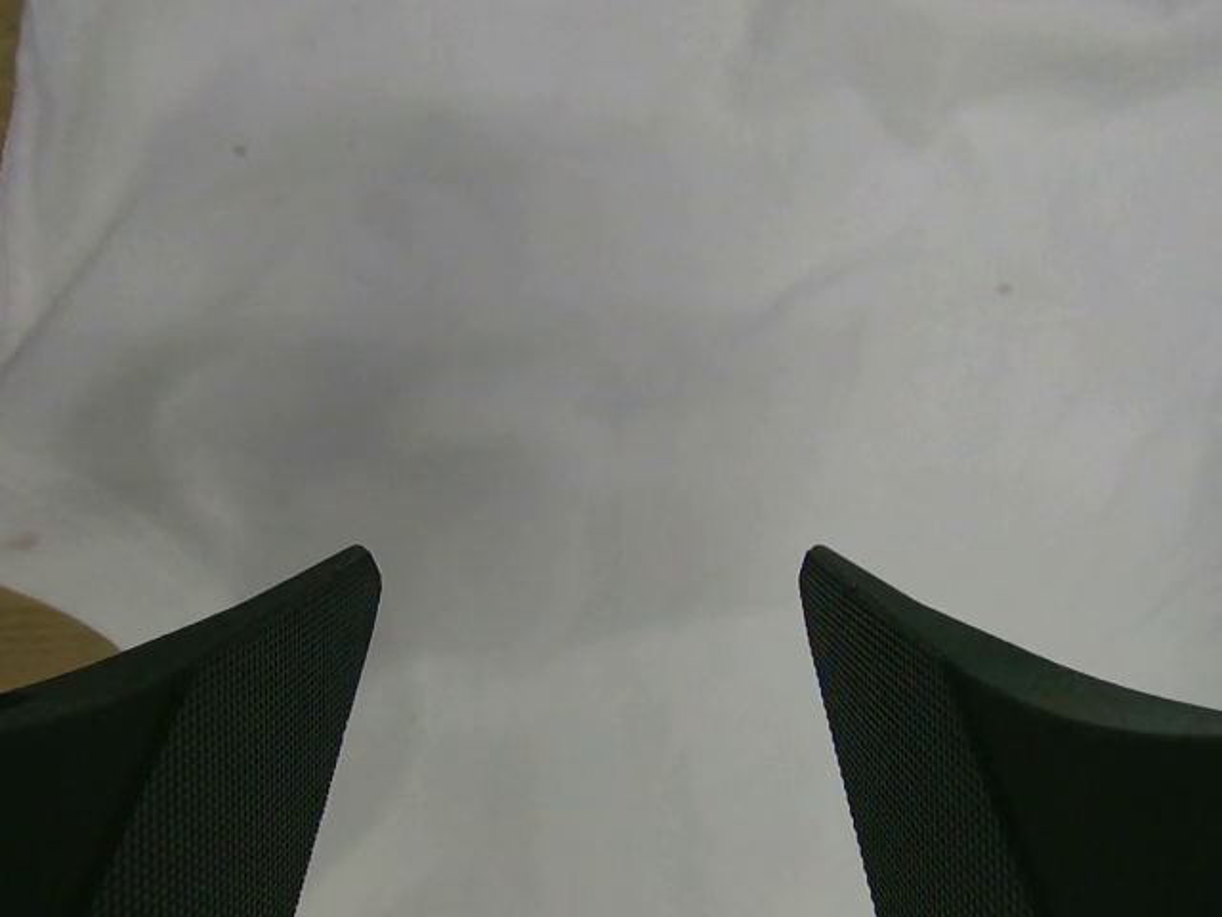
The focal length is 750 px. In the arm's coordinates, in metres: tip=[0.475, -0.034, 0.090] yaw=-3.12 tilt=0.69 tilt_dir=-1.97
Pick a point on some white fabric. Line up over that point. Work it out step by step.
White fabric: pixel (587, 306)
Spot straight below the gripper: (516, 474)
Gap right in the image ≈ 0.021 m
Gap up in the image ≈ 0.047 m
Image right, in the arm's axes = (cos(yaw), sin(yaw)) = (cos(-3.12), sin(-3.12)) = (-1.000, -0.022)
Image up, in the arm's axes = (-sin(yaw), cos(yaw)) = (0.022, -1.000)
Move = gap right * image right + gap up * image up = 0.021 * (-1.000, -0.022) + 0.047 * (0.022, -1.000) = (-0.020, -0.047) m
New position = tip + move = (0.475, -0.034) + (-0.020, -0.047) = (0.455, -0.081) m
Distance to move = sqrt((-0.020)^2 + (-0.047)^2) = 0.051 m
Lined up already (within 0.02 m)? 0.051 >= 0.02, so no
